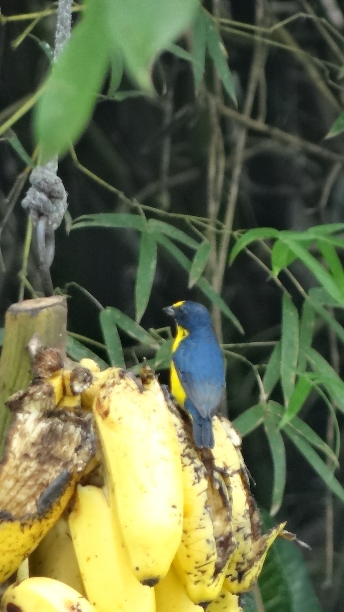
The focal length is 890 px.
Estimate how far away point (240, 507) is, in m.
0.48
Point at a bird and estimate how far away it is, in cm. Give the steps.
Pixel: (197, 367)
Opposite edges: (188, 300), (206, 447)
Span in the image = √((206 - 188)² + (447 - 300)²) = 148 px
Physical span ≈ 11.4 cm
Depth = focal length · physical span / span in the image = 890 · 11.4 / 148 = 68.6 cm
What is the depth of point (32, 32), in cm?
85.3
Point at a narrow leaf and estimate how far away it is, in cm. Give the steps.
Pixel: (289, 346)
Opposite edges: (287, 405), (289, 297)
Span in the image = √((289 - 287)² + (405 - 297)²) = 108 px
Physical span ≈ 8.8 cm
Depth = focal length · physical span / span in the image = 890 · 8.8 / 108 = 72.5 cm
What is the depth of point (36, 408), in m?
0.44
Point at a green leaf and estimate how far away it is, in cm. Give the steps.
Pixel: (276, 455)
Opposite edges: (271, 401), (277, 511)
Span in the image = √((277 - 271)² + (511 - 401)²) = 110 px
Physical span ≈ 9.1 cm
Depth = focal length · physical span / span in the image = 890 · 9.1 / 110 = 73.6 cm
